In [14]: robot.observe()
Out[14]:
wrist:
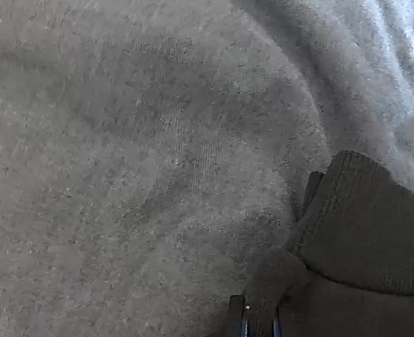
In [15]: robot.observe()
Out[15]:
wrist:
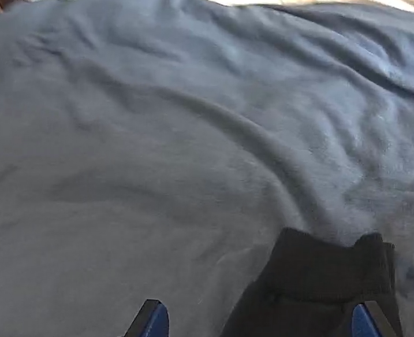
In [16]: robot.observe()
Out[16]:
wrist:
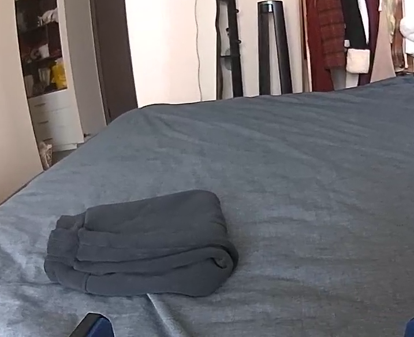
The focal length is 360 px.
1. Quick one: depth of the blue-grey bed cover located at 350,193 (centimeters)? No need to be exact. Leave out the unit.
63
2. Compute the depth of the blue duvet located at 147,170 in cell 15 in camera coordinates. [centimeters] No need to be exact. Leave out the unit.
34
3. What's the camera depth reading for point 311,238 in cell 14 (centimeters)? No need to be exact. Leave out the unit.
12
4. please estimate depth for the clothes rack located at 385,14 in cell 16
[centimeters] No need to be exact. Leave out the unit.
146
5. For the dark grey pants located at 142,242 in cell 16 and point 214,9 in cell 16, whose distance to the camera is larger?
point 214,9 in cell 16
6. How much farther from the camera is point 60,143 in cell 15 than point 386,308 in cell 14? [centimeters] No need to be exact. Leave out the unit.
28
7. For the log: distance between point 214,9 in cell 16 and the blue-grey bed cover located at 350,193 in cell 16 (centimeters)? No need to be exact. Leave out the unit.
161
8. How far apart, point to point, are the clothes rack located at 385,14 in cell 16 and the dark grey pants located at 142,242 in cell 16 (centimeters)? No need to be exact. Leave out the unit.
161
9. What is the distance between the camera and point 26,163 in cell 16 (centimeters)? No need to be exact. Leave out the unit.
261
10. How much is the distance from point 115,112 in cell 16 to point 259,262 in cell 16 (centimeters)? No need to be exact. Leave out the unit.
363
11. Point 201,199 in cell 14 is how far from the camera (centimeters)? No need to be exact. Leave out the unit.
14
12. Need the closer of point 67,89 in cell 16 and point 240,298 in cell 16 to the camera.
point 240,298 in cell 16
